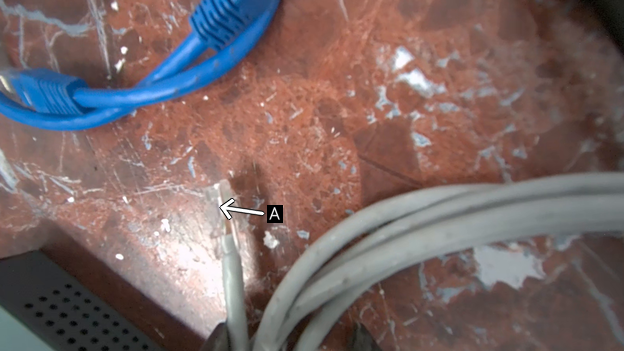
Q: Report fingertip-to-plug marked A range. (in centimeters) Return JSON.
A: {"answer_cm": 4.8}
